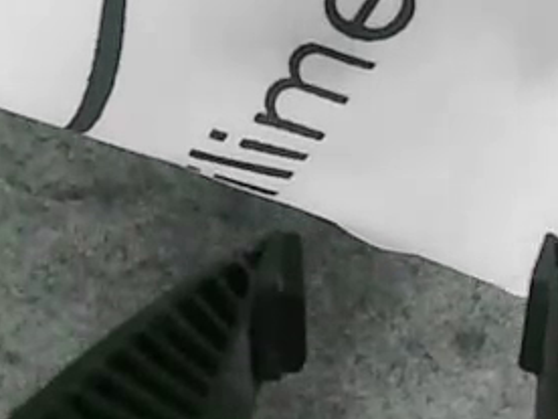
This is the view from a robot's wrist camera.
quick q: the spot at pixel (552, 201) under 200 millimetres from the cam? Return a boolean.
true

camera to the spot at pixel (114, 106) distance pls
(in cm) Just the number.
14.6

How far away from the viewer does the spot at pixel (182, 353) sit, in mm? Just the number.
110

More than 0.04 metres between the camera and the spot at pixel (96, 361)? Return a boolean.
true

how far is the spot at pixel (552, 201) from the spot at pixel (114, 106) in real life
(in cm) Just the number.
7.4

